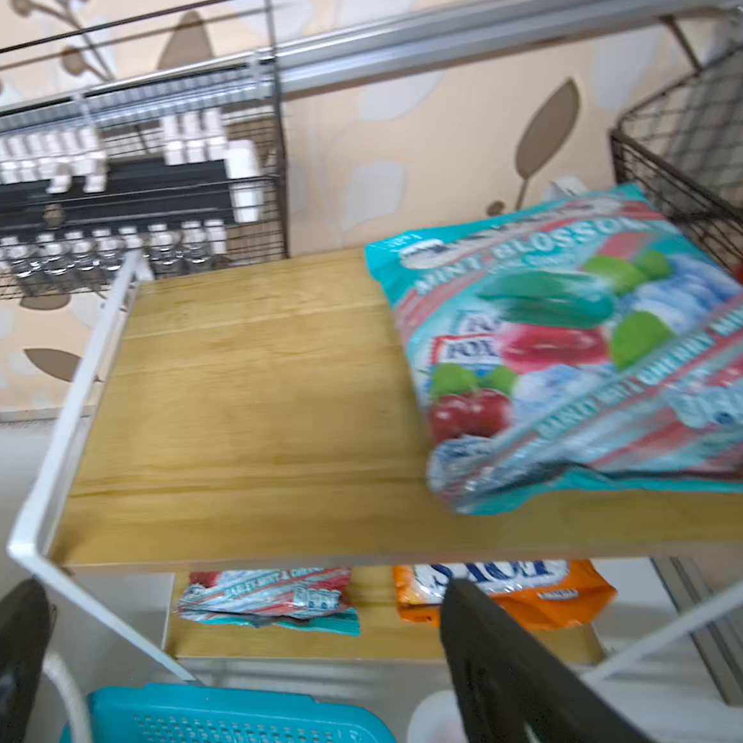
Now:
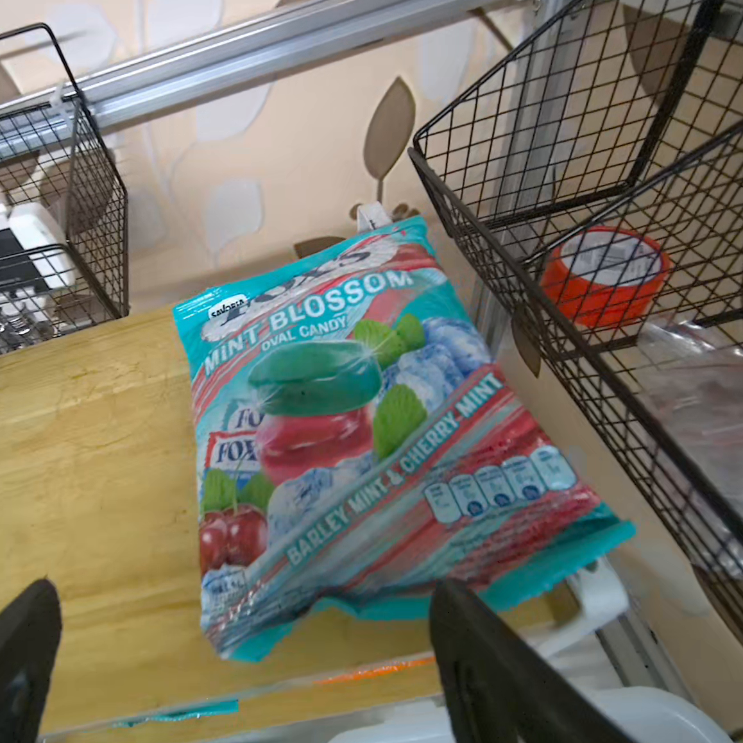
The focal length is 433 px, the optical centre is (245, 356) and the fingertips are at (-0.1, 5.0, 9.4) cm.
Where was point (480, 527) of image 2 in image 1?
[730, 434]
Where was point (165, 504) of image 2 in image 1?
[366, 404]
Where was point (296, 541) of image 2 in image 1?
[546, 420]
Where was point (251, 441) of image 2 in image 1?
[488, 341]
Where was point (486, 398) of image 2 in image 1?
out of view
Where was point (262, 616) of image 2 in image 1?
[510, 478]
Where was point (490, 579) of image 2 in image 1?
out of view
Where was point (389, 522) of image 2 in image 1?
[636, 417]
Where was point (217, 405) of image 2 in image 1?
[439, 315]
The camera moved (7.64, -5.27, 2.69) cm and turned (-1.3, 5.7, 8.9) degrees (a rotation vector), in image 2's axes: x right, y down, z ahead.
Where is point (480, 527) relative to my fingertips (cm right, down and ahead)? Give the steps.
Match in image 1: (730, 434)
Lens distortion: small
With the camera's turn undone = (730, 434) rotated by (1.3, -5.7, -8.9) degrees = (646, 352)
Disparity in y = 352 - 527 = -175 px
Pixels from centre = 352 - 356 = -4 px
Depth = (focal length × move down - pixels from centre × move ahead) / disparity = (433 × (-5.27) - (-4) × 2.69) / (-175) = (-2281.91 - (-10.76)) / (-175) = -2271.15 / (-175) = 13.0 cm
Right of the camera ≈ 7.0 cm
Down from the camera ≈ 4.8 cm
Offset = (right, down, depth) - fingertips = (7.0, 4.8, 13.0) - (-0.1, 5.0, 9.4) = (7.1, -0.2, 3.6) cm
Between the fingers? no
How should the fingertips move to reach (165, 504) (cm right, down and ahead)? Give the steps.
Match in image 1: (366, 404)
Lens distortion: small
With the camera's turn undone = (366, 404) rotated by (1.3, -5.7, -8.9) degrees = (326, 378)
Disparity in x = 326 - 165 = 161 px
Pixels from centre = 326 - 245 = 81 px
Depth = (focal length × move right - pixels from centre × move ahead) / disparity = (433 × 7.64 - 81 × 2.69) / 161 = (3308.12 - 217.89) / 161 = 3090.23 / 161 = 19.2 cm
Right of the camera ≈ -3.5 cm
Down from the camera ≈ 6.2 cm
Offset = (right, down, depth) - fingertips = (-3.5, 6.2, 19.2) - (-0.1, 5.0, 9.4) = (-3.4, 1.2, 9.8) cm
Between the fingers? no
